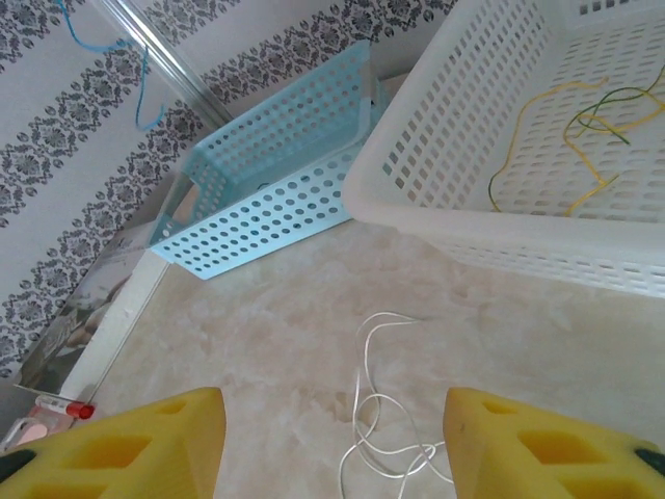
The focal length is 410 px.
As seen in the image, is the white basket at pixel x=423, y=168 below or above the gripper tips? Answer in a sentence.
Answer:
The white basket at pixel x=423, y=168 appears above the gripper tips in the image.
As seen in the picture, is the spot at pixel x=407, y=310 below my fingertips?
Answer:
No.
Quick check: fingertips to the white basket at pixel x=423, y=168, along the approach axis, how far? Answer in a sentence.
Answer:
Along the tool axis, the white basket at pixel x=423, y=168 sits beyond the tool tip by 22.3 centimeters.
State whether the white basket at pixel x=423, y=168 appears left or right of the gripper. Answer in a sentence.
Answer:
In this image, the white basket at pixel x=423, y=168 sits on the gripper's right.
